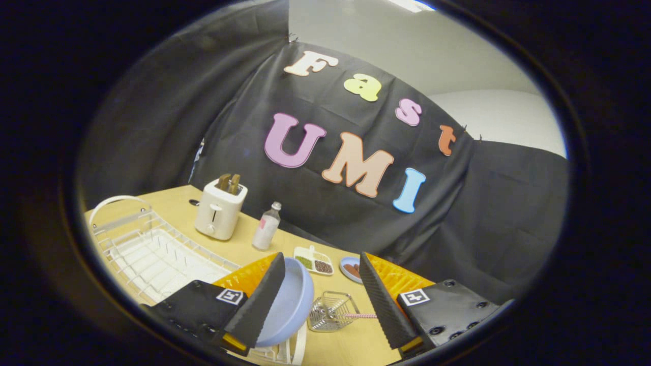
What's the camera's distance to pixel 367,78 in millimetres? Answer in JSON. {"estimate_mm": 952}
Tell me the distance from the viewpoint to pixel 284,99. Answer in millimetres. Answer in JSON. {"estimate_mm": 879}
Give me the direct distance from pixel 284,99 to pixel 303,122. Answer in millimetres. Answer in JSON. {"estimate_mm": 233}
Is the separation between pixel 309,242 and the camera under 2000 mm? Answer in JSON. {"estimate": true}
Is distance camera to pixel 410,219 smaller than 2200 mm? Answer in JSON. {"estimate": true}
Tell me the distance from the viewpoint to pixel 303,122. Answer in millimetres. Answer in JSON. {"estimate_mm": 910}
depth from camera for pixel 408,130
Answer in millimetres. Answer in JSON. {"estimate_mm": 1007}
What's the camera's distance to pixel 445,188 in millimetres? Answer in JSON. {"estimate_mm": 1019}
